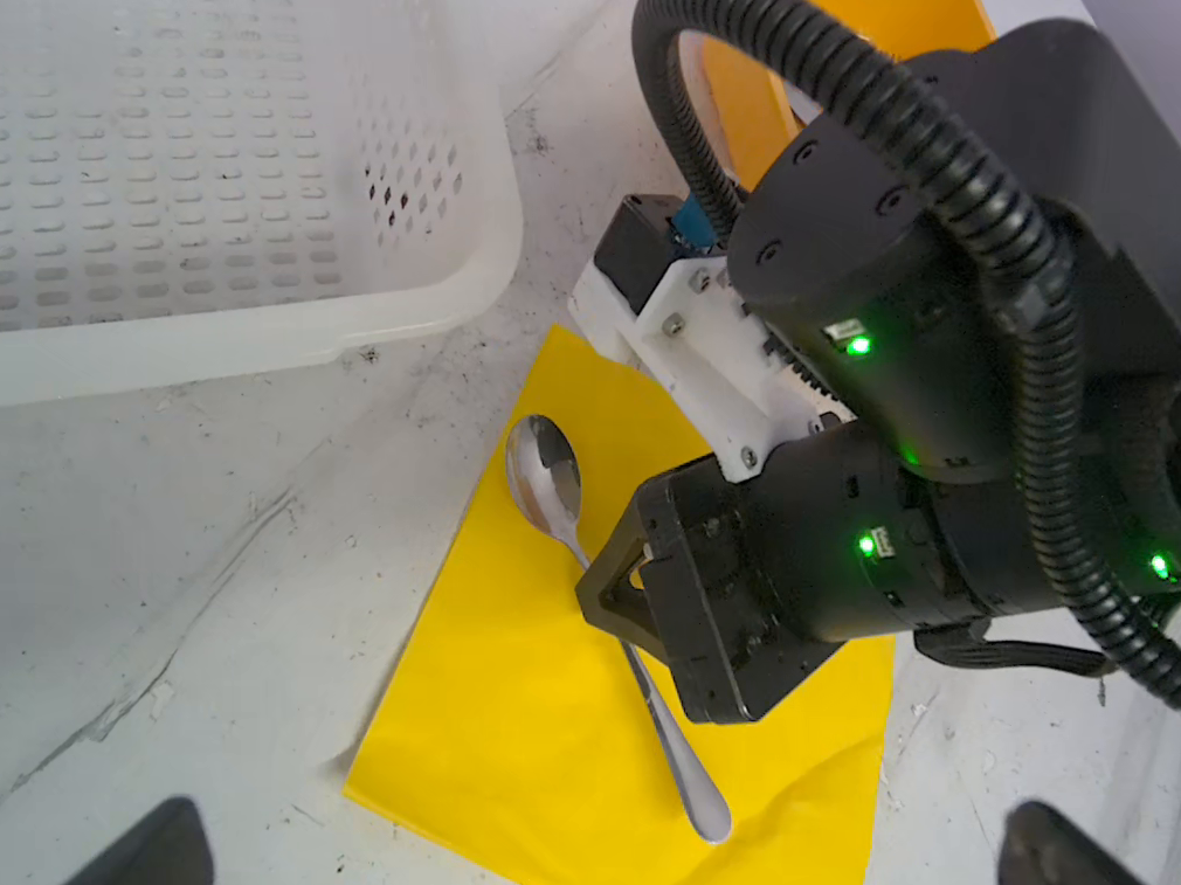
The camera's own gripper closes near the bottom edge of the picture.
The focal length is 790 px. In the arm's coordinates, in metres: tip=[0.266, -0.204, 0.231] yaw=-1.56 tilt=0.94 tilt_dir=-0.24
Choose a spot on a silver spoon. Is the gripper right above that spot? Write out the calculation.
Silver spoon: at (544, 470)
Where the gripper would land: (415, 815)
Gap right in the picture: about 0.038 m
Gap up in the picture: about 0.117 m
Picture right, in the arm's axes = (cos(yaw), sin(yaw)) = (cos(-1.56), sin(-1.56)) = (0.011, -1.000)
Picture up, in the arm's axes = (-sin(yaw), cos(yaw)) = (1.000, 0.011)
Move = gap right * picture right + gap up * picture up = 0.038 * (0.011, -1.000) + 0.117 * (1.000, 0.011) = (0.117, -0.037) m
Target = tip + move = (0.266, -0.204) + (0.117, -0.037) = (0.383, -0.241) m
Distance to move = sqrt(0.117^2 + (-0.037)^2) = 0.123 m
Lined up (within 0.02 m)? 0.123 >= 0.02, so no
